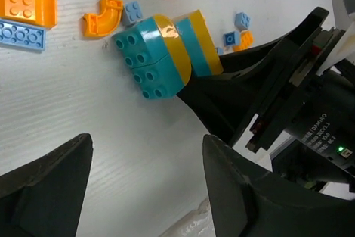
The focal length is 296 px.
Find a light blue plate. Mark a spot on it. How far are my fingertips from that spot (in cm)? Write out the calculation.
Where the fingertips would meet: pixel (150, 140), depth ≈ 14.9 cm
Light blue plate: pixel (19, 34), depth ≈ 19.2 cm
Ahead = object depth - fingertip depth = 19.2 - 14.9 = 4.3 cm
Right of the fingertips ≈ -8.8 cm
Down from the fingertips ≈ -6.4 cm
Distance = sqrt(ahead^2 + right^2 + down^2) = sqrt(4.3^2 + (-8.8)^2 + (-6.4)^2) = 11.7 cm
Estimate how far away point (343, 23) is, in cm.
61.4
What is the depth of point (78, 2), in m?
0.22
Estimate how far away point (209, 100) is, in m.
0.25
